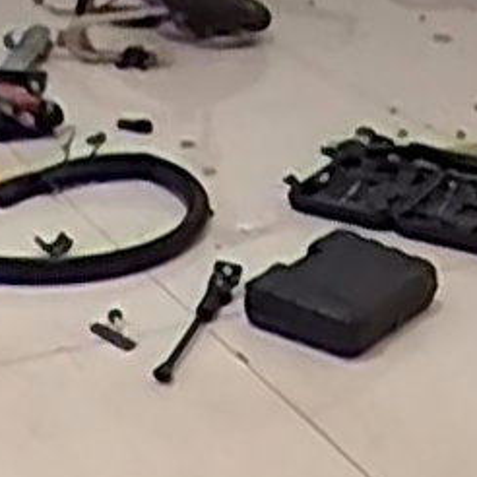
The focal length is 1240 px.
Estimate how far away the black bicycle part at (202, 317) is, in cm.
161.6
